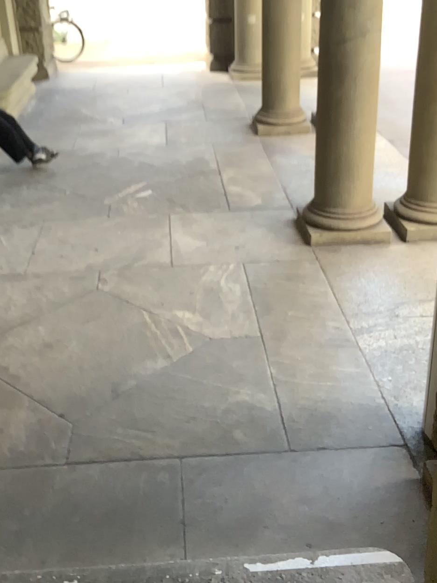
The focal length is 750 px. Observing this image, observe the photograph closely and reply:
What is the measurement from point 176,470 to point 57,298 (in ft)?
5.83

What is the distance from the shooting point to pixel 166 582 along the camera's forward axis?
2.53 m

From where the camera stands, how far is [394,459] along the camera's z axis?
10.8 ft

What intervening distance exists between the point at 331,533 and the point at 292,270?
2264mm

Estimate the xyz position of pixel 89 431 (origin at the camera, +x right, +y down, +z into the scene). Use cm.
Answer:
(-60, 65, 352)

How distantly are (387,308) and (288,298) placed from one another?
1.91 feet

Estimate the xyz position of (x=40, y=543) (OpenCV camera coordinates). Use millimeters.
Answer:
(-676, 951, 2904)

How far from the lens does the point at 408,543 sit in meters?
2.86

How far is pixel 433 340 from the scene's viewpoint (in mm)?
3342

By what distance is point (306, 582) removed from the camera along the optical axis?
2503 millimetres

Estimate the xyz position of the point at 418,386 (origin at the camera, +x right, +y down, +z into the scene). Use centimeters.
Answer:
(98, 46, 378)

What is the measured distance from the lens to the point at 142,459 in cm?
334

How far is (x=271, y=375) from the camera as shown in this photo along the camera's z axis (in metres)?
3.90

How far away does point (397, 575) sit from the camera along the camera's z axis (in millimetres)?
2571

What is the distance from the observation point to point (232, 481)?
3212 mm
